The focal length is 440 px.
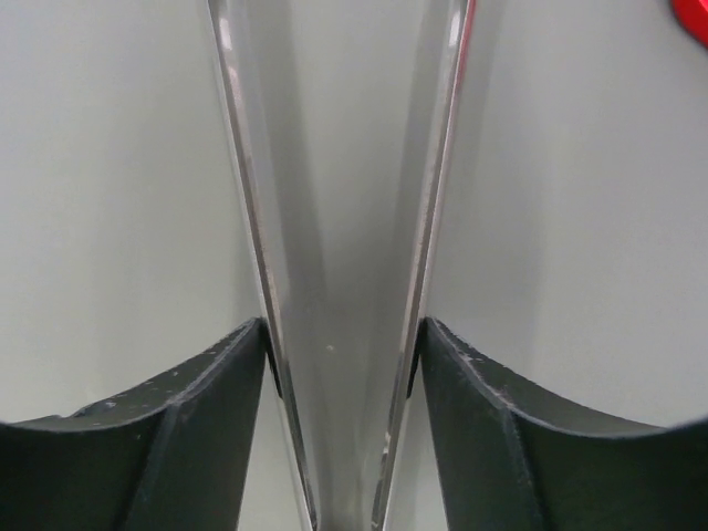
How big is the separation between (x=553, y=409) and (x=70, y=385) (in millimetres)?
164

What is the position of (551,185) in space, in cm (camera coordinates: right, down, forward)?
(6.9, -2.9, 15.1)

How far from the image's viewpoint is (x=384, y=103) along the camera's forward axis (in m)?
0.153

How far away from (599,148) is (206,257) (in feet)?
0.472

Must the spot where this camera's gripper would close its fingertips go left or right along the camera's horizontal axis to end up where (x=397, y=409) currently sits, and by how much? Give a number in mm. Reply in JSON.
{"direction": "right", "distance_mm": 19}

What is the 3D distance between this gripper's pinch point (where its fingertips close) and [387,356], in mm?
18

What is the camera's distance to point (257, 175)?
0.155m

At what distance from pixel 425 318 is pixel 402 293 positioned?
1.2 cm

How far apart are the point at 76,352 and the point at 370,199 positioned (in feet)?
0.398

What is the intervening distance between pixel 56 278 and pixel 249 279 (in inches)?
2.86

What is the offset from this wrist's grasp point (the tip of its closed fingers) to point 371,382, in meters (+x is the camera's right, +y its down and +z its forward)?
(0.010, 0.019, 0.001)

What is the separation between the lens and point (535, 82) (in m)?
0.151

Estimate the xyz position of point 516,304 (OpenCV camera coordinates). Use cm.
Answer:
(5.7, 1.2, 15.1)

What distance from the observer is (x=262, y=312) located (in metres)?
0.153

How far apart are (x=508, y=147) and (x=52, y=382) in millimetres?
186

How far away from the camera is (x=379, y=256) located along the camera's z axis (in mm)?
152

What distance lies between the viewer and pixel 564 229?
5.92 inches

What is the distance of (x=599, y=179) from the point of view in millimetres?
150

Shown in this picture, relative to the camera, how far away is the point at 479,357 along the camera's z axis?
0.351ft

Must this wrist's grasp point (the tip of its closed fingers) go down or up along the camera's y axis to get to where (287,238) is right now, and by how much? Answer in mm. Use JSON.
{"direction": "up", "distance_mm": 31}

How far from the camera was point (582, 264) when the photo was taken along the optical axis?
150mm

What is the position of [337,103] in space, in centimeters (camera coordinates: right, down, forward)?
(-0.6, -5.9, 15.4)
